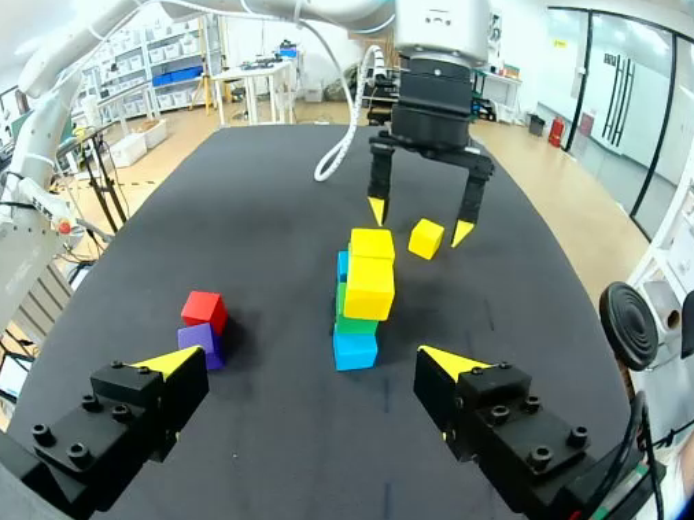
The distance between the lens and the spot at (479,270) is 32.1 cm.
In the comparison between the spot at (216,416) and the spot at (471,207), the closer to the camera is the spot at (216,416).
The camera's distance to the spot at (176,96) is greater than its distance to the spot at (361,232) by 320.0 cm.
The distance from the camera to the spot at (524,353) is 24.1 cm.
Relative to the camera, the spot at (272,468) sits at a depth of 16.5 cm.
The vector from the spot at (216,416) to the spot at (524,353) has a length of 28.6 cm.
The Euclidean distance from the spot at (272,468) to the spot at (176,96) measures 494.9 cm.
